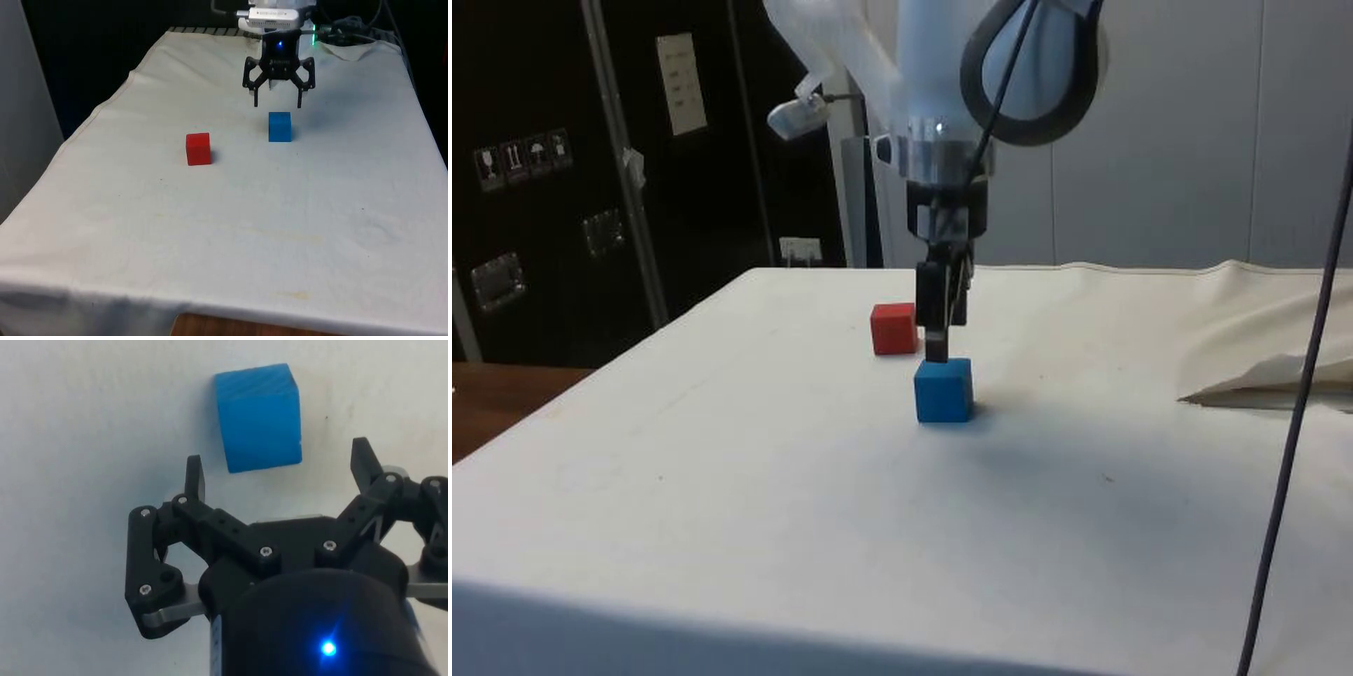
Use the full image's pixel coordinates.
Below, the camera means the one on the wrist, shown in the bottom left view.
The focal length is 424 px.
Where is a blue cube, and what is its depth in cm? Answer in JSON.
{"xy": [257, 417], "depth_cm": 25.6}
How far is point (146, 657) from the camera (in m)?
0.475
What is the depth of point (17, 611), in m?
0.426
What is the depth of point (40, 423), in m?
0.309
